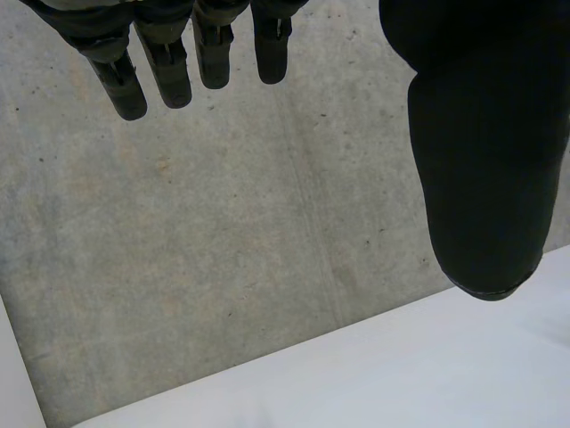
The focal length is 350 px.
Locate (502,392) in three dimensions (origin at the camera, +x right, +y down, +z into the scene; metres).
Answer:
(0.257, 0.208, 0.411)

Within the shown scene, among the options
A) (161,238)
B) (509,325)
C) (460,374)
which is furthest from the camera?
(161,238)

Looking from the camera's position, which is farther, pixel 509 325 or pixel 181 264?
pixel 181 264

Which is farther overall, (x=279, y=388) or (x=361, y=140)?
(x=361, y=140)

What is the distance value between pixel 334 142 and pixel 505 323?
0.44 metres

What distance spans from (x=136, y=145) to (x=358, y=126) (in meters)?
0.43

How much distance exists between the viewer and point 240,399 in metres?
0.55

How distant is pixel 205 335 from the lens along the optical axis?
26.32 inches

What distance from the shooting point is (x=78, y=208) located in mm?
622

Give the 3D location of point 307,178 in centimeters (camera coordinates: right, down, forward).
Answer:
(4.3, -7.6, 69.8)

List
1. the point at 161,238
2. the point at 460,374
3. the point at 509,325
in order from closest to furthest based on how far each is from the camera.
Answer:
the point at 460,374 < the point at 509,325 < the point at 161,238

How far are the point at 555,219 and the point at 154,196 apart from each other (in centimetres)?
89.0

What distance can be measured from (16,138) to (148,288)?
0.34m

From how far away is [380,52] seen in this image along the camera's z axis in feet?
2.36

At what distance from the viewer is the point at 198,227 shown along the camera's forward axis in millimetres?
661

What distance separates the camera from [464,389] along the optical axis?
17.08 inches

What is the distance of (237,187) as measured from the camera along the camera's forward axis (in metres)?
0.67

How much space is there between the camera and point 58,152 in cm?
61.3

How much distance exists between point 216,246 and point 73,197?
0.880 ft

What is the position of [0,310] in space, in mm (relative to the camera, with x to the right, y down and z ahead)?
(-480, 158, 583)

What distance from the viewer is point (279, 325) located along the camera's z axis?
2.280 feet

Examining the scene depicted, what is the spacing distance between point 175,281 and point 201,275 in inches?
1.91

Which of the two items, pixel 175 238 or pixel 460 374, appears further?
pixel 175 238
